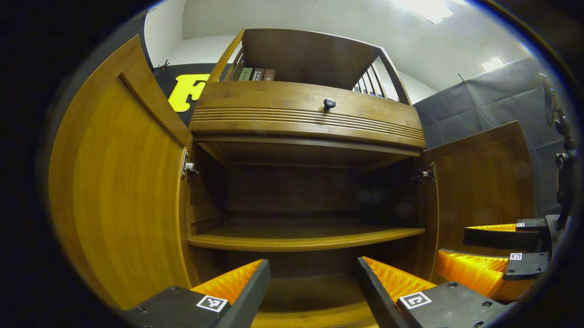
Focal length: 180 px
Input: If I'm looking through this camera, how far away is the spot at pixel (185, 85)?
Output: around 0.779 metres
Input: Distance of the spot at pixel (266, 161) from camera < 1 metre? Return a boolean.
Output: true
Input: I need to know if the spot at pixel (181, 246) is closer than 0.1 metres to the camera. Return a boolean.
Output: false
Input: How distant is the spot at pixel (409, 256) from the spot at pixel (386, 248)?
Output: around 0.128 metres
